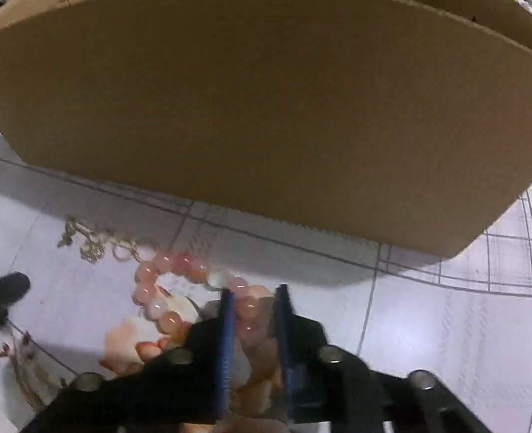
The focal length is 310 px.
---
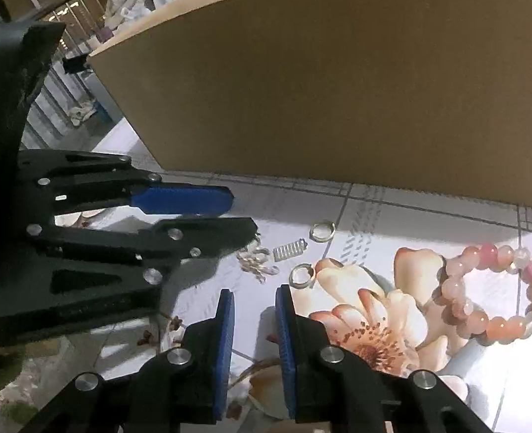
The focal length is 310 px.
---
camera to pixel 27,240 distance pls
Roughly 0.090 m
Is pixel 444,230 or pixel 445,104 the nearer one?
Pixel 445,104
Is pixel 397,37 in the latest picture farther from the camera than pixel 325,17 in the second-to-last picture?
Yep
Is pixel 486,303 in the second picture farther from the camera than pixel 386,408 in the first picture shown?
Yep
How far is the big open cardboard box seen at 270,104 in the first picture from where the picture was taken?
Roughly 0.099 m
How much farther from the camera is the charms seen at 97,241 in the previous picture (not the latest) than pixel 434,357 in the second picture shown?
0.058 m
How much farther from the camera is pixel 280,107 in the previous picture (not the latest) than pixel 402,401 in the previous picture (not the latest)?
Roughly 0.035 m
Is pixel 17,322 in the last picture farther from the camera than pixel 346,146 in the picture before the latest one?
Nope
